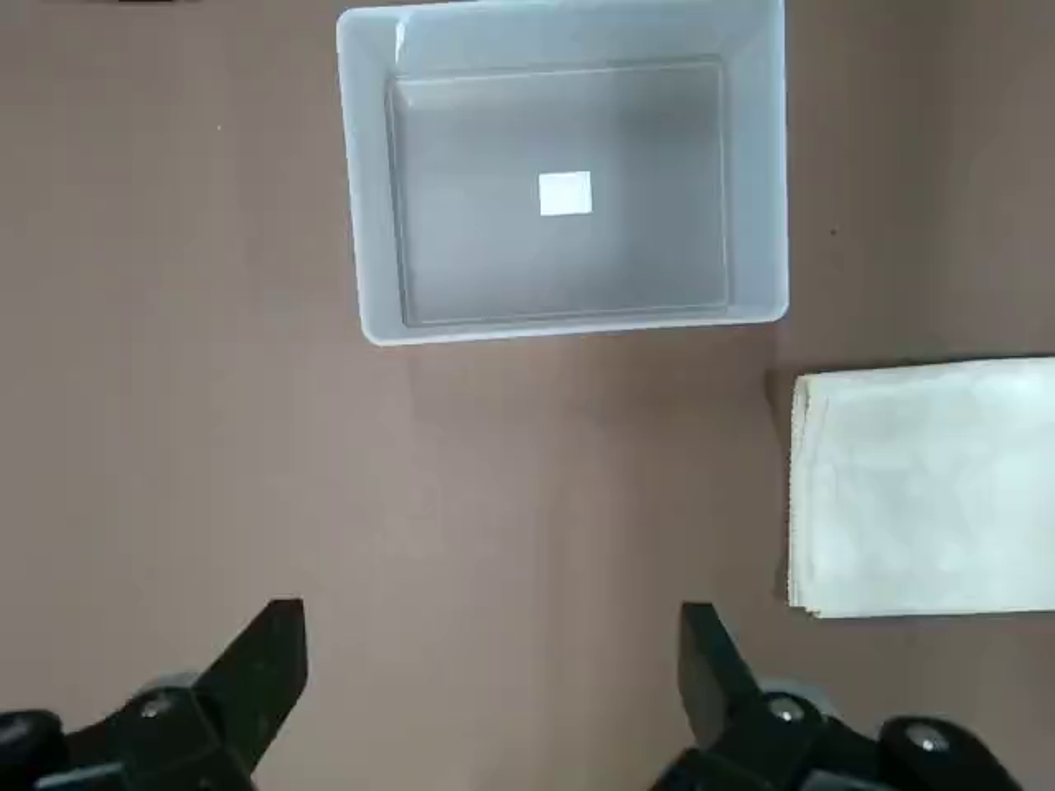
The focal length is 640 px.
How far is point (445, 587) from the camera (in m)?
0.609
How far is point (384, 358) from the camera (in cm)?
58.2
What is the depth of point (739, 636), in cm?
61.4
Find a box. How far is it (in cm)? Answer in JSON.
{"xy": [561, 173], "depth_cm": 56.3}
